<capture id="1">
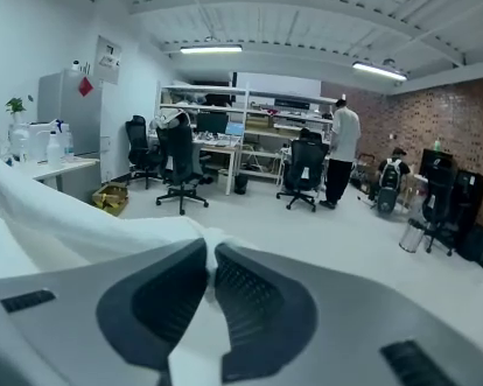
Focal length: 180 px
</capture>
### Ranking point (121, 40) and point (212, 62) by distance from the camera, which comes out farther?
Point (212, 62).

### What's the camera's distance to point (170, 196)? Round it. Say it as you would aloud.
Two hundred thirteen centimetres.

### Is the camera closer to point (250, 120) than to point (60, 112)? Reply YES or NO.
NO.

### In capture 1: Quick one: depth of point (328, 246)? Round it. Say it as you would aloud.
One hundred eighty-four centimetres.

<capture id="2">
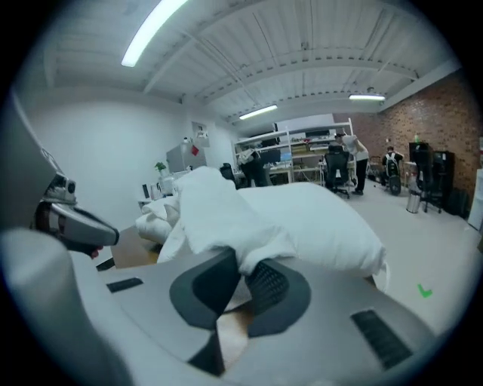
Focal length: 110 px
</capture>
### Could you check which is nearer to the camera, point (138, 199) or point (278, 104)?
Point (138, 199).

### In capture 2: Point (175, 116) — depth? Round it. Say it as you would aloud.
One hundred ninety-three centimetres.

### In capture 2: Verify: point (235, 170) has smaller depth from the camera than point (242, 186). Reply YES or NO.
NO.

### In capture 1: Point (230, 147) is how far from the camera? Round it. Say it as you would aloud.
Two hundred fifty-seven centimetres.

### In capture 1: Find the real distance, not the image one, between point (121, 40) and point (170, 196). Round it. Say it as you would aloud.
Two hundred thirty-seven centimetres.

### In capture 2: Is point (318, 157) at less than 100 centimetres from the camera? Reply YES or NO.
NO.

